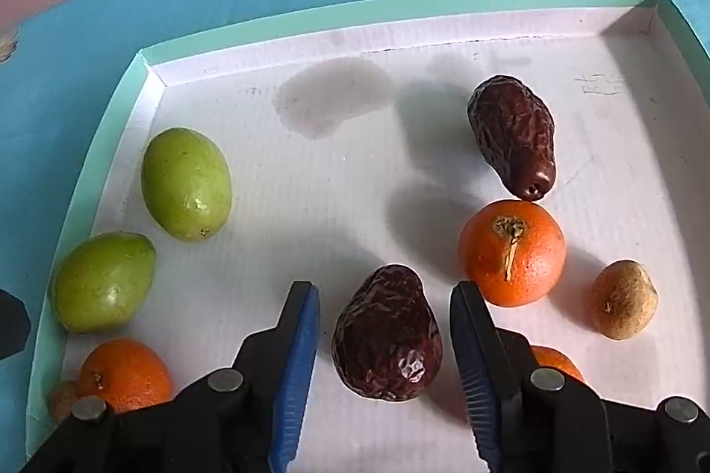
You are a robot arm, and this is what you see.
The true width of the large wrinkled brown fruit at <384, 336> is 0.033 m.
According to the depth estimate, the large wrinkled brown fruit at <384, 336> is 0.127 m from the camera.
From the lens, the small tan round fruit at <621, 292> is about 0.130 m away.
